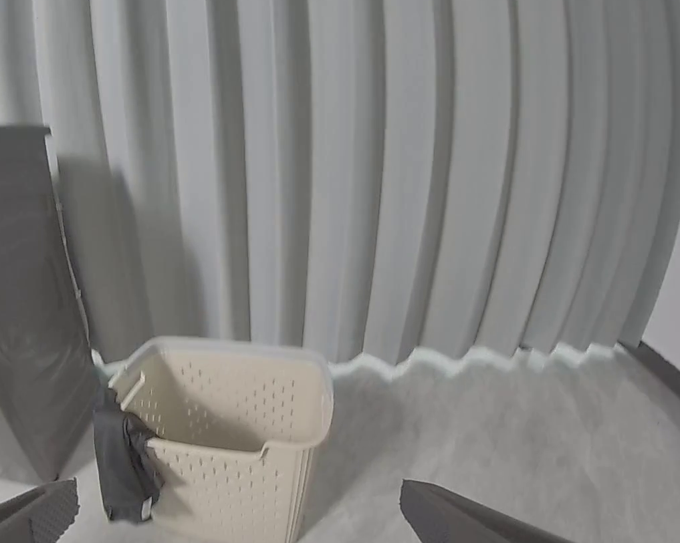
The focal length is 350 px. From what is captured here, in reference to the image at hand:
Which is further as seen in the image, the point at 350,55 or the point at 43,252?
the point at 350,55

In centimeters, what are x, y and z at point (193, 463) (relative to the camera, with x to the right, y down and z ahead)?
(-21.6, 30.5, 46.0)

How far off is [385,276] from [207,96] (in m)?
0.75

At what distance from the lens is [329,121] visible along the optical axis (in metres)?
0.94

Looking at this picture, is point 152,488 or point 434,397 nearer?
point 152,488

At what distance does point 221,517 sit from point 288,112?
952 mm

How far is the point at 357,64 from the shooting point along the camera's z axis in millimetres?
879

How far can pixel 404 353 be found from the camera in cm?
124.7

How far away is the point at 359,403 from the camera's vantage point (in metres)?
1.06

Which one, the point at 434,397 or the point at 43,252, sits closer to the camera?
the point at 43,252

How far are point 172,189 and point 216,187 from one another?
16.4 cm

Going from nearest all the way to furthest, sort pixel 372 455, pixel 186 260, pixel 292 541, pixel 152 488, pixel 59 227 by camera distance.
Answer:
pixel 152 488 < pixel 292 541 < pixel 59 227 < pixel 372 455 < pixel 186 260

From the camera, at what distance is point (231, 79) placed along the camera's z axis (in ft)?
2.77

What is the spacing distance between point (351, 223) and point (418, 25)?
0.59 metres

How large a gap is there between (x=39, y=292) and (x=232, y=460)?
597mm

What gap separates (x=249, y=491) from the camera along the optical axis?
48.5 cm

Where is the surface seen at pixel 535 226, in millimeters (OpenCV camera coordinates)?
(641, -151, 1124)

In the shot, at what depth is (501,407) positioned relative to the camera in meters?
1.10

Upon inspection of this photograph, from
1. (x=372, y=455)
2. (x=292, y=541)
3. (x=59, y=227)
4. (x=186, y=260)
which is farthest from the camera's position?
(x=186, y=260)

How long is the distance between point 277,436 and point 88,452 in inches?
21.04

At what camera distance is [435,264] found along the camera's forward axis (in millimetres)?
1186

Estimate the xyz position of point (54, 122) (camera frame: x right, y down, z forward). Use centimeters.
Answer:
(-75.8, -45.5, 72.0)

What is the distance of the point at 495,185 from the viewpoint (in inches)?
41.63
